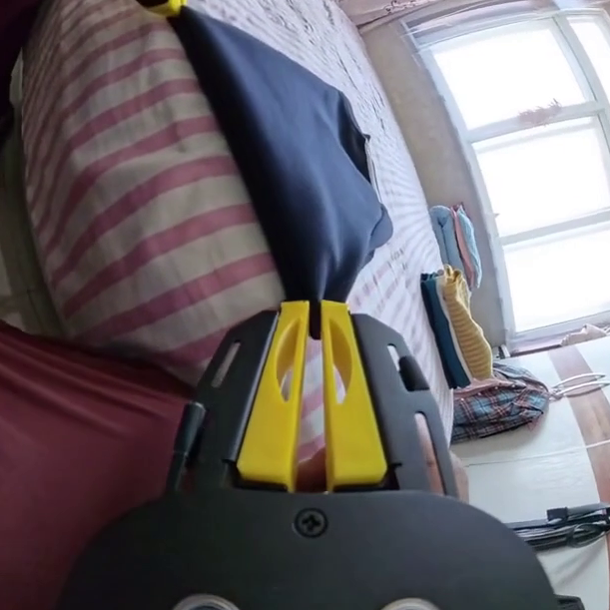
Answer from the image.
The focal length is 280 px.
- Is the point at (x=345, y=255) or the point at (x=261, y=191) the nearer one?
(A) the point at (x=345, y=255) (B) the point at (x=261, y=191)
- B
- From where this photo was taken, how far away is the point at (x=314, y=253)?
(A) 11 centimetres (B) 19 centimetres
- B
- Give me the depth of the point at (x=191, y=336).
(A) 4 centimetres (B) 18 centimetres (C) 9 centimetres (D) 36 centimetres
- B
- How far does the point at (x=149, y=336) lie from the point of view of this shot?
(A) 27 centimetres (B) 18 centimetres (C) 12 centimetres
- B
